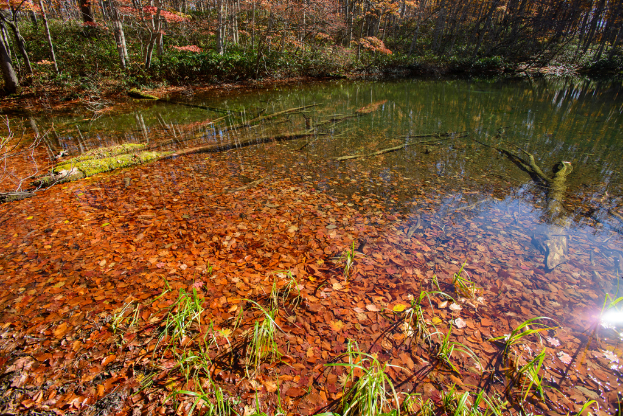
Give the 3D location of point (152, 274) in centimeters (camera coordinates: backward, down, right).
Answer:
(-301, 75, -179)

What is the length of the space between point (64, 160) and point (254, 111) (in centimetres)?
755

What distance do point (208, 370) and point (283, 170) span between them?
468 centimetres

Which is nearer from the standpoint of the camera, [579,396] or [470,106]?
[579,396]

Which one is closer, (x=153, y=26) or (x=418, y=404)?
(x=418, y=404)

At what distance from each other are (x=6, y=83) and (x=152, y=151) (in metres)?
12.2

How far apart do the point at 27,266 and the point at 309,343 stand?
331 cm

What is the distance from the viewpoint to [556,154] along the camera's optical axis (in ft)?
25.0

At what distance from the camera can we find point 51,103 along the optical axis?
12.9 metres

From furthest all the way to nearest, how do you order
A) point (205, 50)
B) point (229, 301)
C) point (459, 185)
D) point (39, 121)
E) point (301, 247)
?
point (205, 50) > point (39, 121) > point (459, 185) > point (301, 247) > point (229, 301)

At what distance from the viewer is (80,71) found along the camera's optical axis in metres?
15.6

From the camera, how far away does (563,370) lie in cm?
222

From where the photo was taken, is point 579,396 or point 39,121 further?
point 39,121

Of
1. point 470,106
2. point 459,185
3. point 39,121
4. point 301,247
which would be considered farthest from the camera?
point 470,106

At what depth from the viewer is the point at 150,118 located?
433 inches

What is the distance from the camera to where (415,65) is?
94.6 ft

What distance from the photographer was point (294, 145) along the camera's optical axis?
790 cm

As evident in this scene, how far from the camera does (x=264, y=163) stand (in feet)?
21.7

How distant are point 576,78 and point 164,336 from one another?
138 feet

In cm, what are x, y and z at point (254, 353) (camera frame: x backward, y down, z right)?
(-224, 122, -48)

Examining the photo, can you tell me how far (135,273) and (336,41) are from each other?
3131cm

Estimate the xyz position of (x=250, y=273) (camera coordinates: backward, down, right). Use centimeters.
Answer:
(-318, 78, -72)

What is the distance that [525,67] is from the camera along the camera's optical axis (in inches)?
1228
